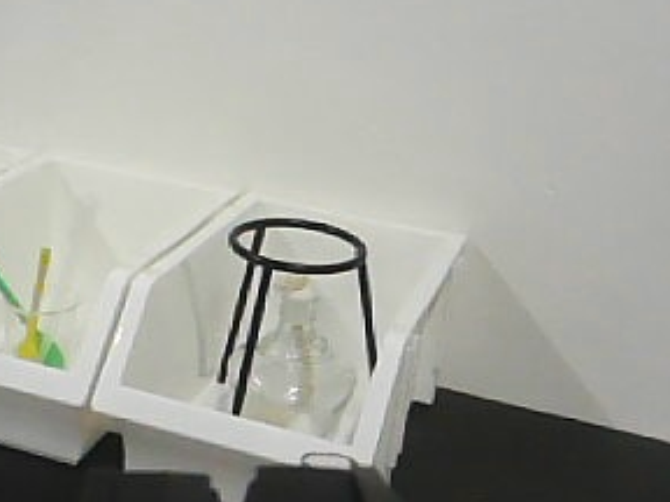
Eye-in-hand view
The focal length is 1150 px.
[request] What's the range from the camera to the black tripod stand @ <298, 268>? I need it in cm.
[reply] 62.8 centimetres
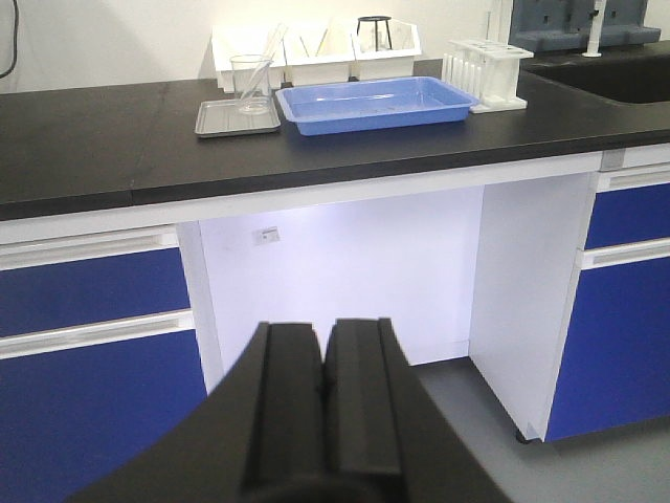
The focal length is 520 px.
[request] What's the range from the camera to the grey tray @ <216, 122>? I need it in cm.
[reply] 94.0 centimetres
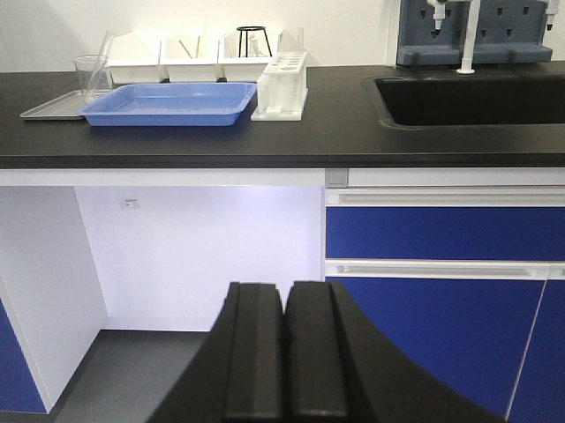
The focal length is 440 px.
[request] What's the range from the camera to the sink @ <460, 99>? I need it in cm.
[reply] 113.5 centimetres
